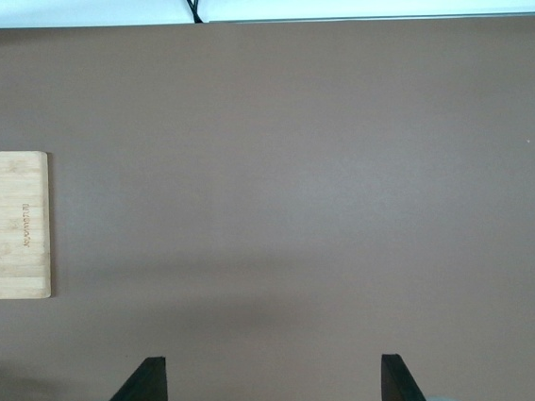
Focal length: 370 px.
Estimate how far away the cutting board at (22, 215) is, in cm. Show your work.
Actual span ~ 23.7 cm
Edge pixels: (22, 151), (22, 298)
Apparent span = 298 - 151 = 147 px
Depth = focal length * actual span / apparent span = 370 * 23.7 / 147 = 59.7 cm
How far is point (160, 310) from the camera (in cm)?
60.2
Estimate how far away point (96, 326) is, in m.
0.604
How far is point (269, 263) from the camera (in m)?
0.598
